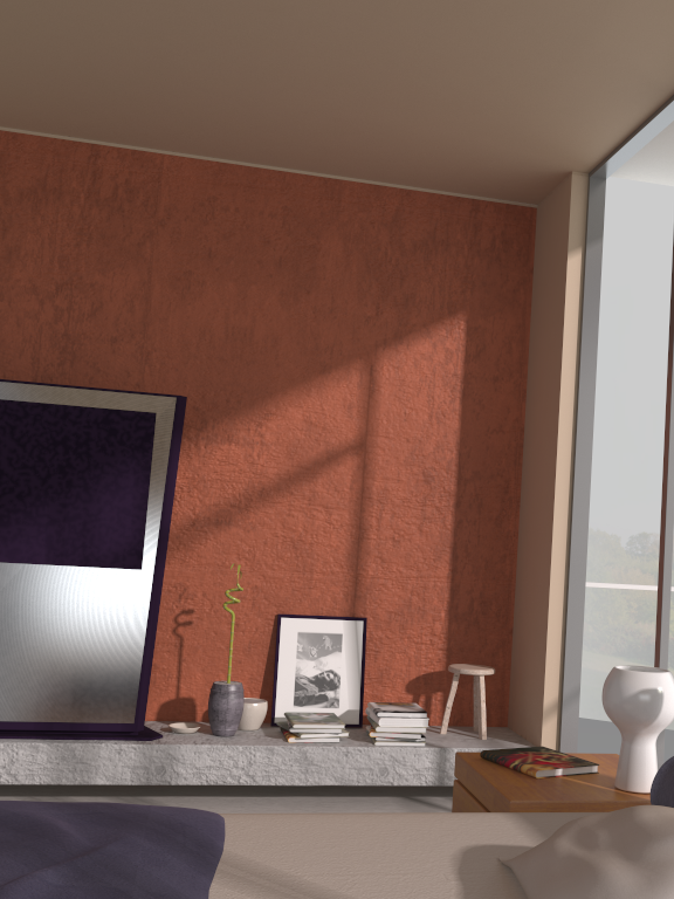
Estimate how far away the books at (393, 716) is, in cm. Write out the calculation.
Edges: (365, 713), (428, 716)
Actual size ~ 30.5 cm
Apparent size = sqrt((428 - 365)**2 + (716 - 713)**2) = 63 px
Focal length ~ 1040 px
Distance from the camera = focal length * actual size / apparent size = 1040 * 30.5 / 63 = 503.5 cm
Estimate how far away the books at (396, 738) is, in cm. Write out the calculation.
Edges: (369, 736), (425, 739)
Actual size ~ 27.6 cm
Apparent size = sqrt((425 - 369)**2 + (739 - 736)**2) = 56 px
Distance from the camera = focal length * actual size / apparent size = 1040 * 27.6 / 56 = 512.6 cm
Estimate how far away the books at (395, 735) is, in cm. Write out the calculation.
Edges: (368, 735), (425, 736)
Actual size ~ 27.6 cm
Apparent size = sqrt((425 - 368)**2 + (736 - 735)**2) = 57 px
Distance from the camera = focal length * actual size / apparent size = 1040 * 27.6 / 57 = 503.6 cm
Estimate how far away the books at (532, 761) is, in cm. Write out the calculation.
Edges: (491, 761), (593, 762)
Actual size ~ 31.7 cm
Apparent size = sqrt((593 - 491)**2 + (762 - 761)**2) = 102 px
Distance from the camera = focal length * actual size / apparent size = 1040 * 31.7 / 102 = 323.2 cm
